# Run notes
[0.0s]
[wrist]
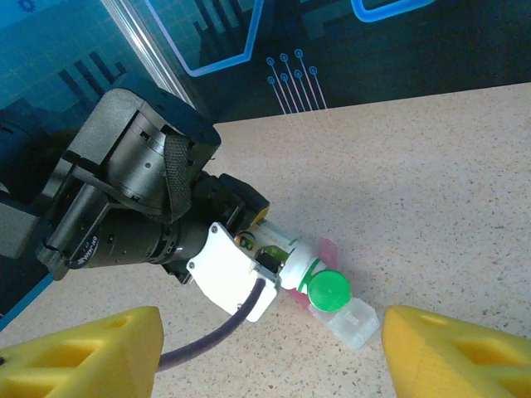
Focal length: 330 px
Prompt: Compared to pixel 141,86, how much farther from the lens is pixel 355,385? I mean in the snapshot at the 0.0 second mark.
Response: Around 89 millimeters deeper.

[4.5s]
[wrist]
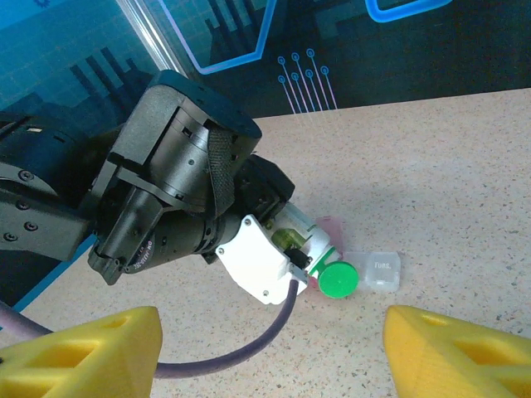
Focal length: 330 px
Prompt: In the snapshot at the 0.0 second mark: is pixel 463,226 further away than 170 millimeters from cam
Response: Yes

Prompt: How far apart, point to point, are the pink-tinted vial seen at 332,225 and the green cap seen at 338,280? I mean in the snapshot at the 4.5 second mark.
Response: ~131 millimeters

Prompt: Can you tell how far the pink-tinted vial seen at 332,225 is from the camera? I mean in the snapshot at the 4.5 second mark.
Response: Roughly 429 millimeters.

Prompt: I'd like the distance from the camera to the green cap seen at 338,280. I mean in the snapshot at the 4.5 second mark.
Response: Around 307 millimeters.

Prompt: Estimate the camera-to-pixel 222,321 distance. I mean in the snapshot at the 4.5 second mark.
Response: Approximately 388 millimeters.

